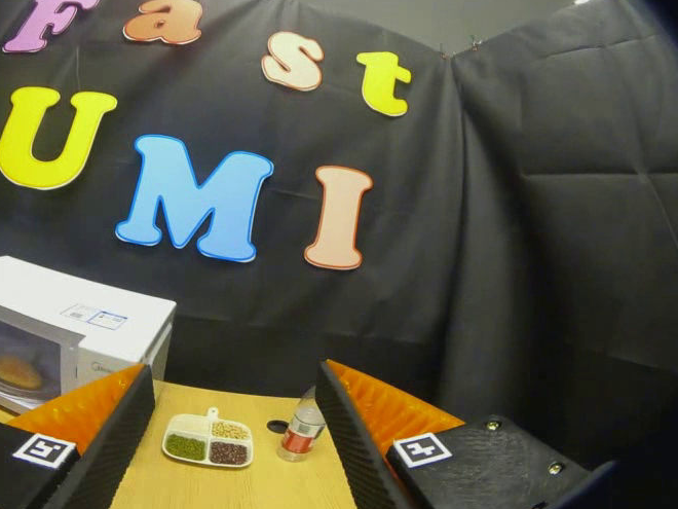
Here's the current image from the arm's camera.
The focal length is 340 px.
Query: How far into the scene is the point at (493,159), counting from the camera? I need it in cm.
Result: 81.9 cm
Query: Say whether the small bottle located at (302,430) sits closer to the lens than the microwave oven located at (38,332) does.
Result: No
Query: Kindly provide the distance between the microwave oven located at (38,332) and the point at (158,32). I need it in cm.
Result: 95.1 cm
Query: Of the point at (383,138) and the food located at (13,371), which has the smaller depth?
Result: The food located at (13,371)
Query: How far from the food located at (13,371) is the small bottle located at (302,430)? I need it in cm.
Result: 50.4 cm
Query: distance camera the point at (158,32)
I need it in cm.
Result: 64.5 cm
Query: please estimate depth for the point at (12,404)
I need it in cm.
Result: 27.9 cm
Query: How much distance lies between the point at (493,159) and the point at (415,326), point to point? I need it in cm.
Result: 57.1 cm
